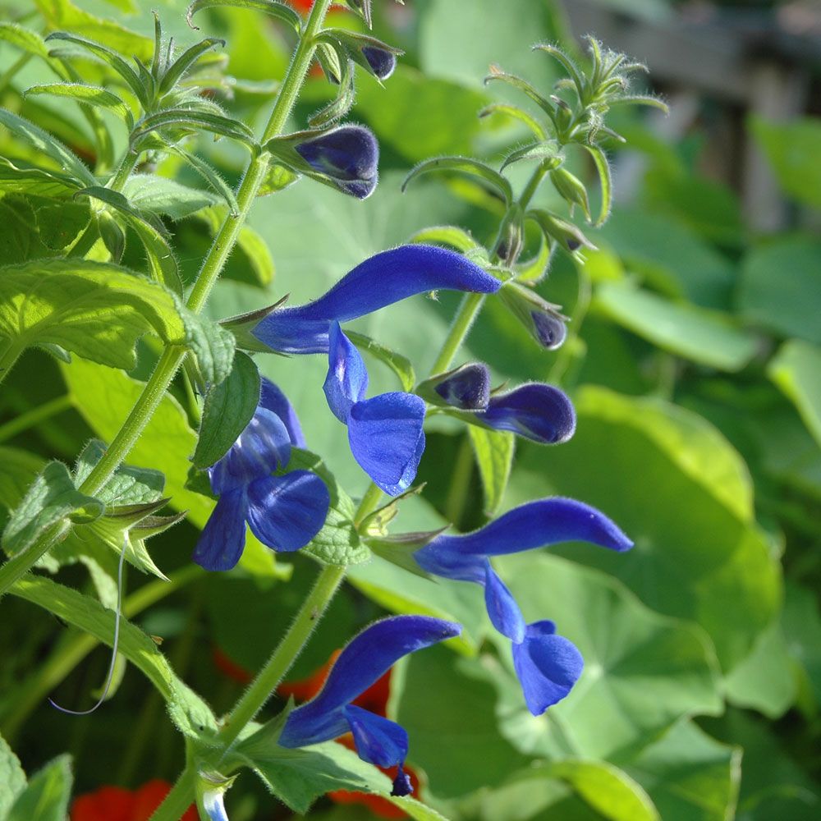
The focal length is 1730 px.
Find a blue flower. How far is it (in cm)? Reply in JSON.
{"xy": [348, 373], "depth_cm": 28.1}
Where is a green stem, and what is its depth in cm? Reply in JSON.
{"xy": [283, 655], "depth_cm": 32.0}
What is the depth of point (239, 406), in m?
0.270
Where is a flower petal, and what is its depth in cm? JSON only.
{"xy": [371, 294], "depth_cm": 29.6}
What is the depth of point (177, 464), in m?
0.345
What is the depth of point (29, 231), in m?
0.309
